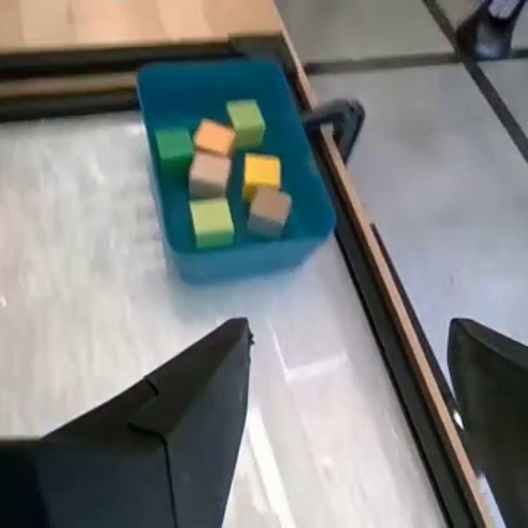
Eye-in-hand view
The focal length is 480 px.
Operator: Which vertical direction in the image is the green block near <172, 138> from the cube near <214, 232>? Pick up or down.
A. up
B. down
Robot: A
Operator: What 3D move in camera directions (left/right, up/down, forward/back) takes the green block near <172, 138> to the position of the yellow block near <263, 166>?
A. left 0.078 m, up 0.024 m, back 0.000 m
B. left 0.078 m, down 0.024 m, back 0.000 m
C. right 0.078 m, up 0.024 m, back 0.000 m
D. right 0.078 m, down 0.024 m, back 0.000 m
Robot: D
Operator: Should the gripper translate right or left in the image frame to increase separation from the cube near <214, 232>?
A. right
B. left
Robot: A
